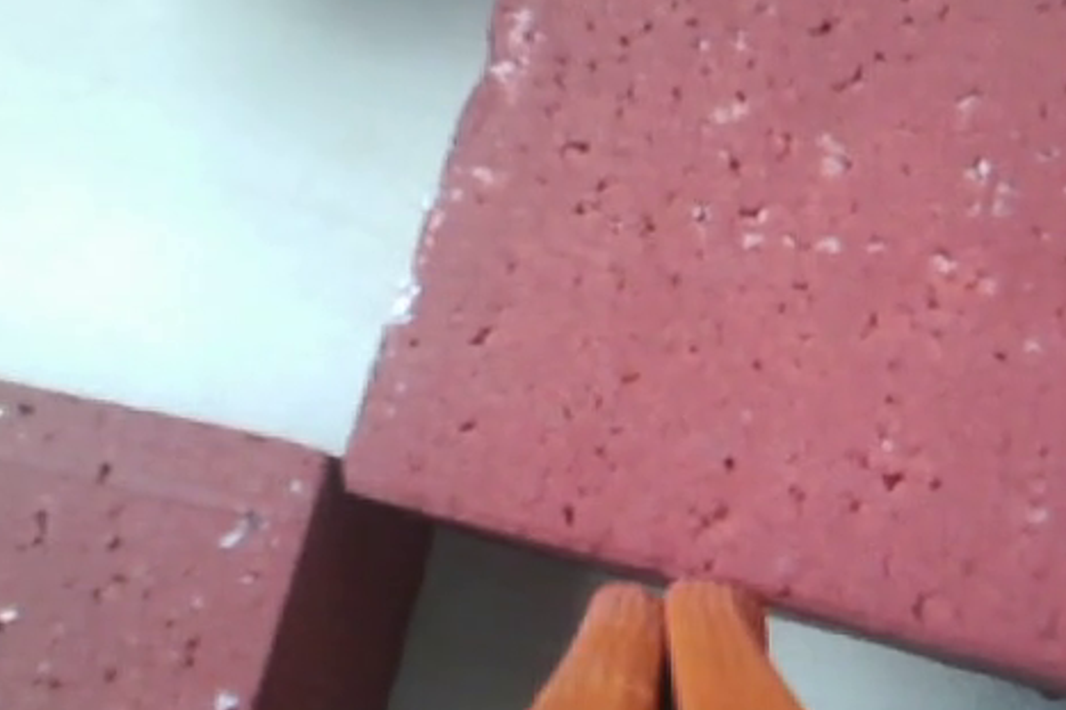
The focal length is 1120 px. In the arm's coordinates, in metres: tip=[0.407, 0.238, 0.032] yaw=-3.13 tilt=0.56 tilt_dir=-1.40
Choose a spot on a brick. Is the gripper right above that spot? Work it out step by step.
Brick: pixel (179, 608)
Where the gripper would land: (668, 665)
Offset right in the image ≈ -0.054 m
Offset up in the image ≈ 0.005 m
Image right, in the arm's axes = (cos(yaw), sin(yaw)) = (cos(-3.13), sin(-3.13)) = (-1.000, -0.012)
Image up, in the arm's axes = (-sin(yaw), cos(yaw)) = (0.012, -1.000)
Move = offset right × image right + offset up × image up = -0.054 × (-1.000, -0.012) + 0.005 × (0.012, -1.000) = (0.054, -0.004) m
New position = tip + move = (0.407, 0.238) + (0.054, -0.004) = (0.461, 0.234) m
Distance to move = √(0.054² + (-0.004)²) = 0.054 m
Lined up (within 0.02 m)? 0.054 ≥ 0.02, so no
